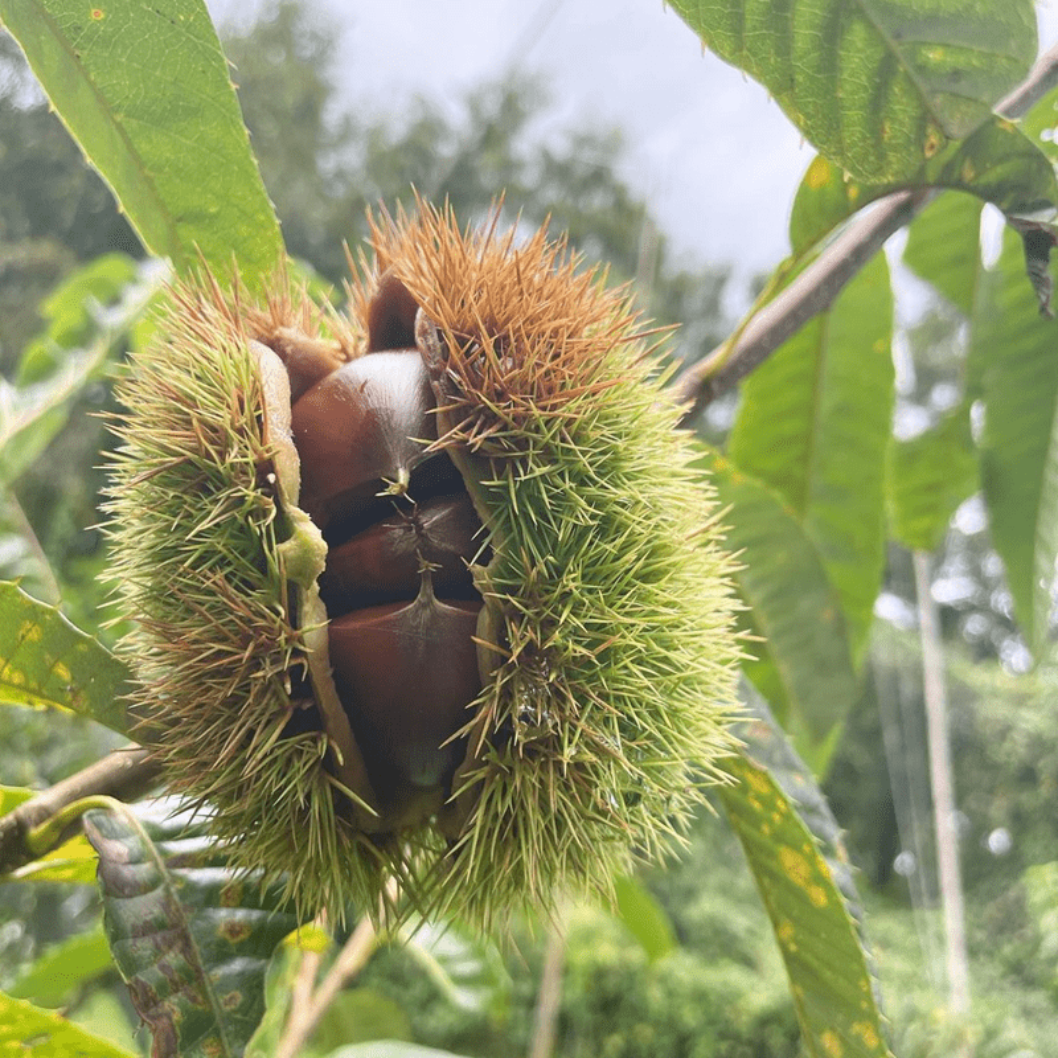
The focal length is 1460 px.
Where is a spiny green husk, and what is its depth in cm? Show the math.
Position in the image: (545, 585)
Opposite edges: (281, 294), (609, 886)
Size in the image = √((609 - 281)² + (886 - 294)²) = 677 px
Real size ≈ 8.8 cm
Depth = focal length · real size / size in the image = 1460 · 8.8 / 677 = 19.0 cm
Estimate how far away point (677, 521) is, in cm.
20.1
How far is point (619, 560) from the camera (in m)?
0.191
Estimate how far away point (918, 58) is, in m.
0.203
